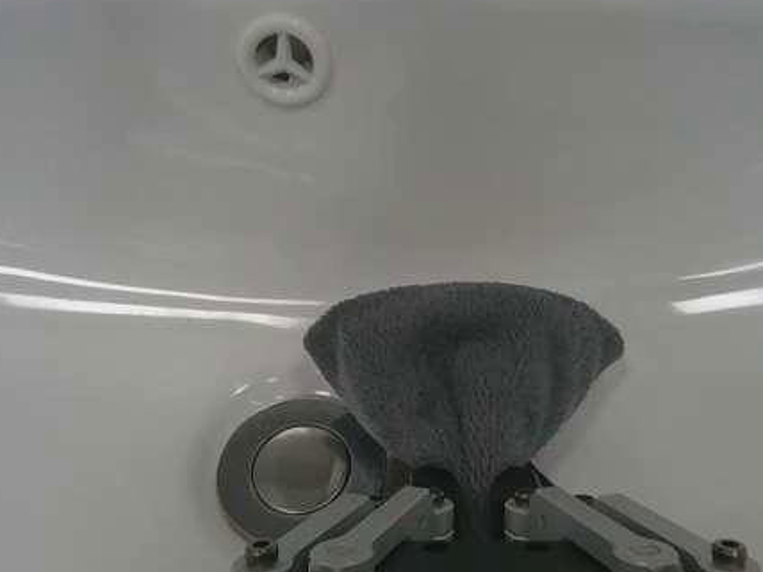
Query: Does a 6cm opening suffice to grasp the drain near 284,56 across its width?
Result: Yes.
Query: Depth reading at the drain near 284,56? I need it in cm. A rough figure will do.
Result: Its depth is about 21cm.
